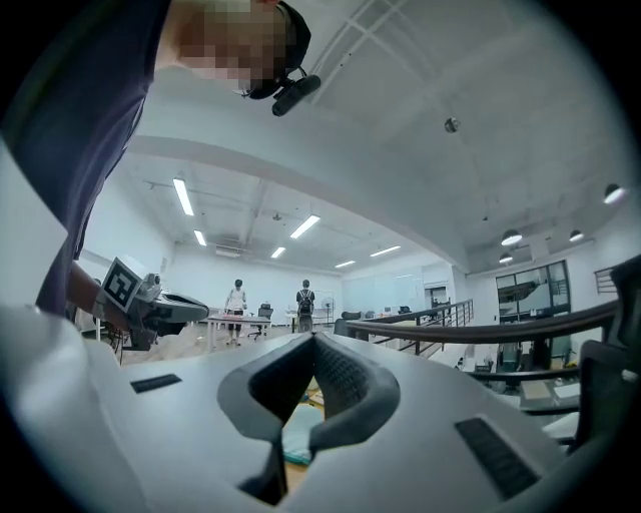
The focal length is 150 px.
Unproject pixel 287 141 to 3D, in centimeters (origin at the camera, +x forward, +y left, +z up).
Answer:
(115.5, 26.5, 106.2)

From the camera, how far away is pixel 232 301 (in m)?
3.206

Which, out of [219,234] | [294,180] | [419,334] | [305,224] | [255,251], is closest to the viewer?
[419,334]

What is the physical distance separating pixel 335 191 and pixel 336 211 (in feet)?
8.467

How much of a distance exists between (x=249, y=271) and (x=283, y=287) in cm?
148.8

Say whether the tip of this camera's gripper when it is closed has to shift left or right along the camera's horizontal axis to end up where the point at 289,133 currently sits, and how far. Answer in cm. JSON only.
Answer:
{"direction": "left", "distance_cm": 25.4}

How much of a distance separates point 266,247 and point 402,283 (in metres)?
5.307

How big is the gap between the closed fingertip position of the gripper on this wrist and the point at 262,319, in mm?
3421

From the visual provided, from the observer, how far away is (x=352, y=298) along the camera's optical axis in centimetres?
578.9

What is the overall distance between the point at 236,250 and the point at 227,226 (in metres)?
1.222

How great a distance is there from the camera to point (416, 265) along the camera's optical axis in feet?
15.368

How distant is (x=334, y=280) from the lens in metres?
6.400

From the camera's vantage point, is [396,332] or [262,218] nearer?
[396,332]

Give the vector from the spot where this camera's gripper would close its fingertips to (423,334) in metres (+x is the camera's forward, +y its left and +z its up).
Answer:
(0.554, -0.574, -0.350)

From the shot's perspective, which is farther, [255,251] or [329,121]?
[255,251]

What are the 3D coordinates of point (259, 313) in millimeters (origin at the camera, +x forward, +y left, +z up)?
(4608, 1871, -1777)

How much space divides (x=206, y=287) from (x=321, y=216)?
4.711m

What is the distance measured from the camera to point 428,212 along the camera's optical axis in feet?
8.160

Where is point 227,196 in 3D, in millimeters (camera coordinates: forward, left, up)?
(2990, 2022, 1405)

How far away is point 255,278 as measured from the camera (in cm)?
560.7

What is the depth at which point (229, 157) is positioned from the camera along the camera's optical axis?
36.49 inches

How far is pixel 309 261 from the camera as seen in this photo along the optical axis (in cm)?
596.6

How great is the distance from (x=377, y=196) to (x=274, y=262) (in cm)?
504.4

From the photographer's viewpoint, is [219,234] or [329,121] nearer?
[329,121]

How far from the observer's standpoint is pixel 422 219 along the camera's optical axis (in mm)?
2214

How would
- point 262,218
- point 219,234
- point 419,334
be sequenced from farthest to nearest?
1. point 219,234
2. point 262,218
3. point 419,334

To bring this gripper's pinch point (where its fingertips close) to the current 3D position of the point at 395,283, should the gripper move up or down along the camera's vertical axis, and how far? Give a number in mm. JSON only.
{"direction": "down", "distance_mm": 804}
